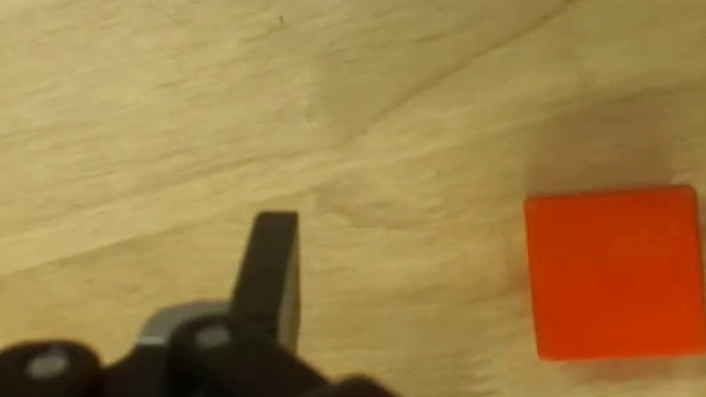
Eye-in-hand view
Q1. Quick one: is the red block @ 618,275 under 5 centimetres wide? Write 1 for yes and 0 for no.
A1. 1

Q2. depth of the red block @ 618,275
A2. about 17.7 centimetres

